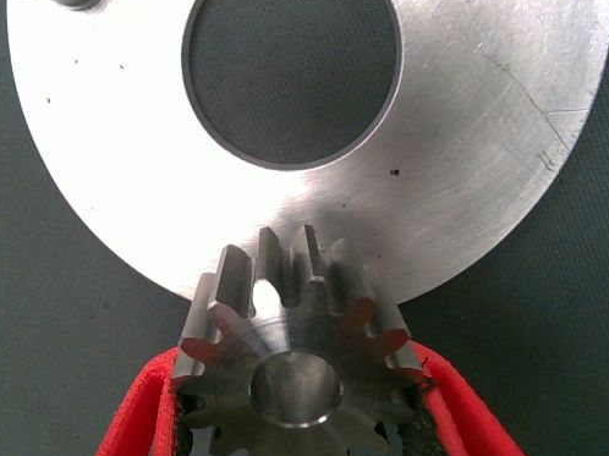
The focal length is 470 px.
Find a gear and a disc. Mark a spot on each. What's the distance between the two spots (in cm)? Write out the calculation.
Gear: at (296, 363), depth ≈ 8.1 cm
Disc: at (503, 27), depth ≈ 10.1 cm
Offset in the image plane ≈ 8.2 cm
Depth offset = 10.1 - 8.1 = 2.0 cm
Straight-line distance = sqrt(offset in the image plane^2 + depth offset^2) = sqrt(8.2^2 + 2.0^2) = 8.4 cm
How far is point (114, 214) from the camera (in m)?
0.122
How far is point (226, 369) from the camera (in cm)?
7.8
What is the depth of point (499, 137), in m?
0.109
